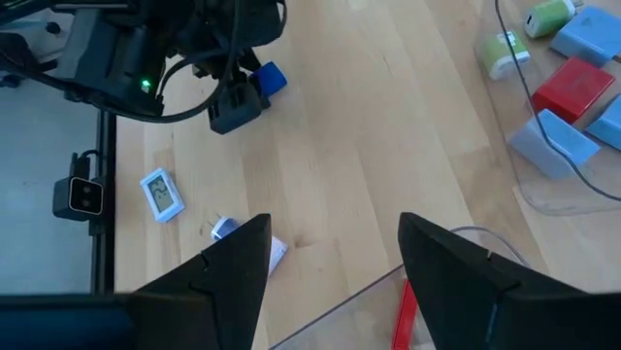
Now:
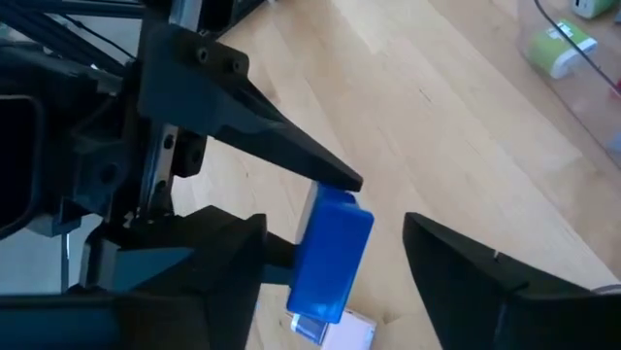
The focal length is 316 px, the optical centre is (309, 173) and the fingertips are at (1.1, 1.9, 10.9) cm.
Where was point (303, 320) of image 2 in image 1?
[221, 229]
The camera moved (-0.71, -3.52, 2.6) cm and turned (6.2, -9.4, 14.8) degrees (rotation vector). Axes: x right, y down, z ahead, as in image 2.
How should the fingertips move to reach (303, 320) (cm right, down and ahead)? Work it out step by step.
Match in image 1: (221, 229)
Lens distortion: small
With the camera's turn undone = (221, 229) rotated by (-6.2, 9.4, -14.8) degrees = (294, 277)
Shift in y = 277 - 320 = -43 px
Pixels from centre = 277 - 173 = 104 px
Depth = (focal length × move down - pixels from centre × move ahead) / shift = (316 × (-3.52) - 104 × 2.6) / (-43) = (-1112.32 - 270.4) / (-43) = -1382.72 / (-43) = 32.2 cm
Right of the camera = (x - centre x) × depth / focal length = (303 - 309) × 32.2 / 316 = -0.6 cm
Down from the camera = (y - centre y) × depth / focal length = (320 - 173) × 32.2 / 316 = 15.0 cm
From the fingertips = (right, down, depth) - fingertips = (-0.6, 15.0, 32.2) - (1.1, 1.9, 10.9) = (-1.7, 13.1, 21.3) cm
Between the fingers? no
